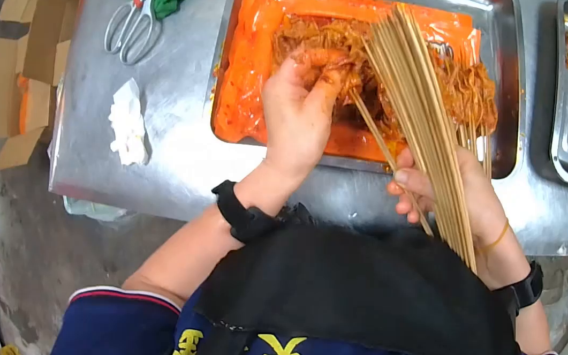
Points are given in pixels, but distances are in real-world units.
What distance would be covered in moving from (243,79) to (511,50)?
1.175 ft

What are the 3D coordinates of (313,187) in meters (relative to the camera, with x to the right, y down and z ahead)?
(0.036, 0.012, 0.399)

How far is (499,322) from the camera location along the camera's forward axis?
187mm

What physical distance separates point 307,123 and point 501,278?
0.754 feet

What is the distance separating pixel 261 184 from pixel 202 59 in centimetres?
24.8

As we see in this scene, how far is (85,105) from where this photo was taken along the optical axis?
1.533ft

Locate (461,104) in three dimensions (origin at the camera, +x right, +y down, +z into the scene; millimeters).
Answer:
(199, -82, 326)

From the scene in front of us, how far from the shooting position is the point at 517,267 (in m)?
0.241

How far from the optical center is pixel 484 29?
36.6cm

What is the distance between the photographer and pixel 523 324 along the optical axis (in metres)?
0.238

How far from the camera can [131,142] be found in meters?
0.435

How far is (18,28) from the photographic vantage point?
129.8cm

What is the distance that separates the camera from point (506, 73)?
1.119 feet

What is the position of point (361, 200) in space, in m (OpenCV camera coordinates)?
(0.093, 0.027, 0.389)

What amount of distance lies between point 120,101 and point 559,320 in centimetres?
135.9

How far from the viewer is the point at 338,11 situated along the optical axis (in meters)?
0.394
